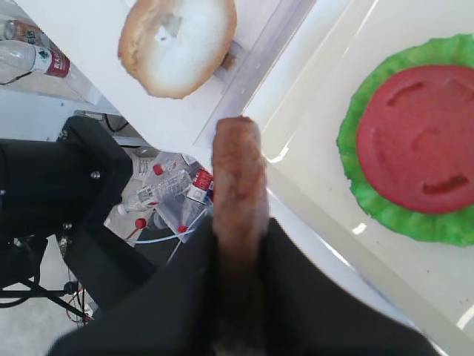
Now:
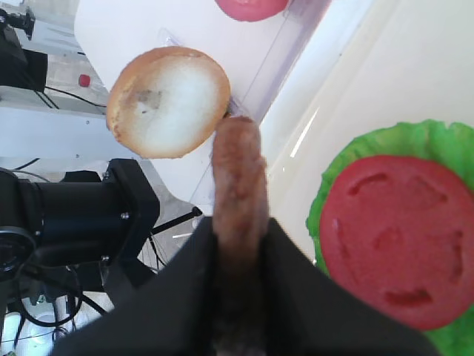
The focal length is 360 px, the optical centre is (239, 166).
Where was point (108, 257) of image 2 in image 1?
[71, 225]
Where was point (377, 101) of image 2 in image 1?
[392, 32]
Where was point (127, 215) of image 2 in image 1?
[98, 174]
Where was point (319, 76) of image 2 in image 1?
[335, 11]
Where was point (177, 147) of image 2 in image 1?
[181, 85]
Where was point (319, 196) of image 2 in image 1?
[349, 115]
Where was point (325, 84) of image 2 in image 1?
[339, 21]
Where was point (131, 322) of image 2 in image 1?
on the gripper
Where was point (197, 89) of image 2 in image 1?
[210, 22]
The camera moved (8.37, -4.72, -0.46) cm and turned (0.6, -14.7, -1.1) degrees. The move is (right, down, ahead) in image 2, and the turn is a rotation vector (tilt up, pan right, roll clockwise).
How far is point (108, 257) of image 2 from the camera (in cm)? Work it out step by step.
Match in image 1: (71, 225)
Lens distortion: small
Without the rotation = (71, 225) rotated by (-0.6, 14.7, 1.1) degrees = (172, 222)
Parallax in x = 172 - 108 = 64 px
Pixels from centre = 172 - 239 = -67 px
Depth = (focal length * move right - pixels from centre * move ahead) / parallax = (360 * 8.37 - (-67) * (-0.46)) / 64 = (3013.2 - 30.82) / 64 = 2982.38 / 64 = 46.6 cm
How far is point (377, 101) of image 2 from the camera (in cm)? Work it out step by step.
Match in image 1: (392, 32)
Lens distortion: small
Without the rotation = (392, 32) rotated by (-0.6, 14.7, 1.1) degrees = (520, 19)
Parallax in x = 520 - 377 = 143 px
Pixels from centre = 520 - 239 = 281 px
Depth = (focal length * move right - pixels from centre * move ahead) / parallax = (360 * 8.37 - 281 * (-0.46)) / 143 = (3013.2 - (-129.26)) / 143 = 3142.46 / 143 = 22.0 cm
